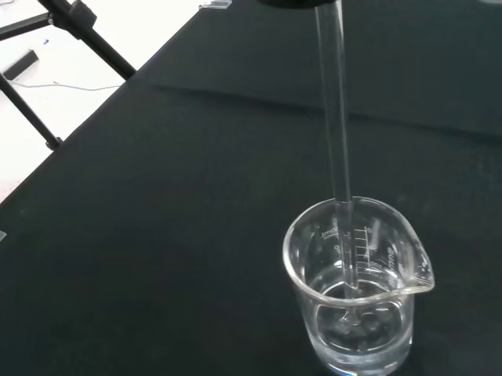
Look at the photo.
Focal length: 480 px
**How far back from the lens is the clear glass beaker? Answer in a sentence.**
The z-distance from the camera to the clear glass beaker is 0.250 m.

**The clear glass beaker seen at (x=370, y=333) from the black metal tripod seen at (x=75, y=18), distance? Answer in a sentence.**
Between the clear glass beaker seen at (x=370, y=333) and the black metal tripod seen at (x=75, y=18), the distance is 0.496 m.

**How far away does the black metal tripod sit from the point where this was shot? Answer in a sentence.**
The black metal tripod is at a depth of 0.564 m.

